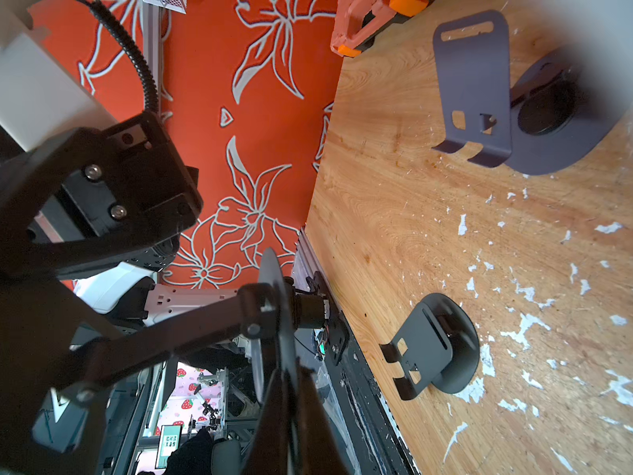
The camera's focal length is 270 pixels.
Where along the depth axis is point 386,208, counting from the camera?
Its depth is about 39.8 cm.
Has point 207,93 got more than 30 cm of space between it and the camera?
yes
How far off is point 220,126 from whoever took this picture?
64.7 cm from the camera.
I want to know how far point 455,264 is from the camera.
It's about 27.7 cm away.
